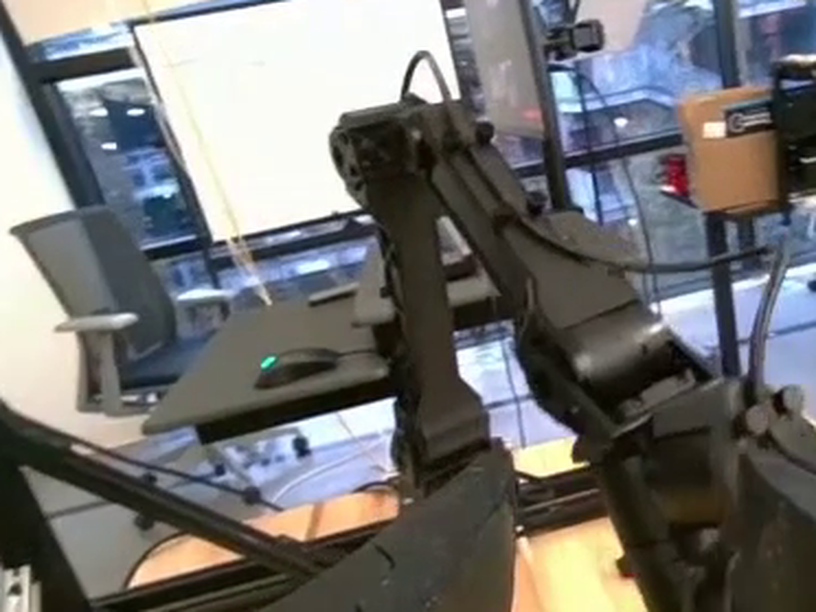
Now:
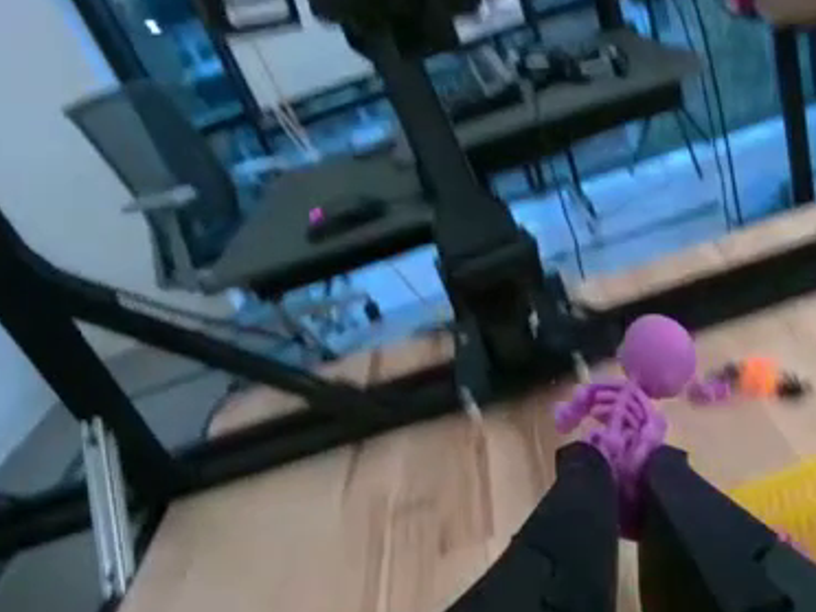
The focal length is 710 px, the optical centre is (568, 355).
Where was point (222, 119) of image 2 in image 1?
[170, 244]
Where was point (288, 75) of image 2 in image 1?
[246, 211]
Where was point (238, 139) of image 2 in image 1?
[184, 266]
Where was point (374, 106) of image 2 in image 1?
[329, 249]
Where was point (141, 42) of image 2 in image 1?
[98, 163]
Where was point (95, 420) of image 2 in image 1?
[23, 569]
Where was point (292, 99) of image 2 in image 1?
[247, 234]
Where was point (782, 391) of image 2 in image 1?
hidden
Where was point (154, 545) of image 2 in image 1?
out of view
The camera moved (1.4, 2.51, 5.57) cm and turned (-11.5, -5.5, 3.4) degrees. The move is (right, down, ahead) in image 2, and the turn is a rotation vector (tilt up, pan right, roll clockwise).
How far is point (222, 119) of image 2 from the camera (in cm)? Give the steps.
In image 1: (170, 244)
Lens distortion: small
With the camera's turn undone = (170, 244) rotated by (11.5, 5.5, -3.4) degrees = (229, 123)
Disparity in x = 229 - 222 = 7 px, too small to triangulate
Estimated depth: about 323.9 cm
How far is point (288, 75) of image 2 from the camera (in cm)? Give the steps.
In image 1: (246, 211)
Lens distortion: small
With the camera's turn undone = (246, 211) rotated by (11.5, 5.5, -3.4) degrees = (296, 82)
Disparity in x = 296 - 288 = 8 px, too small to triangulate
Estimated depth: about 284.7 cm
